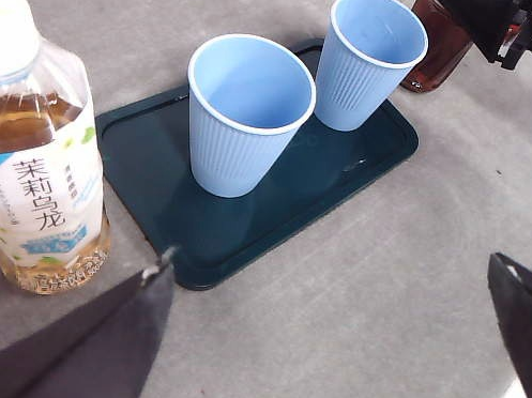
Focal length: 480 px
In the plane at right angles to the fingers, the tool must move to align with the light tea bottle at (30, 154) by 4.7 in to the left and 0.1 in up.
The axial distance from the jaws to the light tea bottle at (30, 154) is 3.0 in.
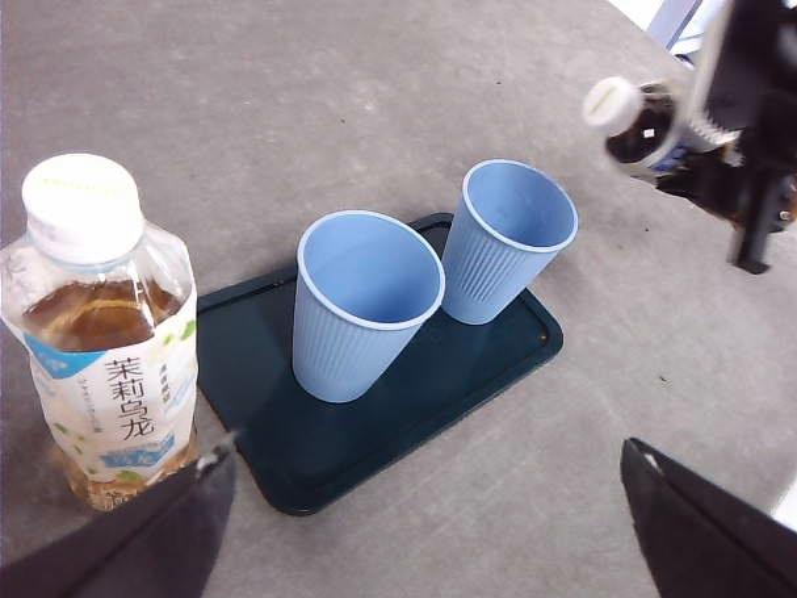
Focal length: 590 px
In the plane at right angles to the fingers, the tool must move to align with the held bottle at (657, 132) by 5.6 in to the right and 1.9 in up.
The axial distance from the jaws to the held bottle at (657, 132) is 11.5 in.
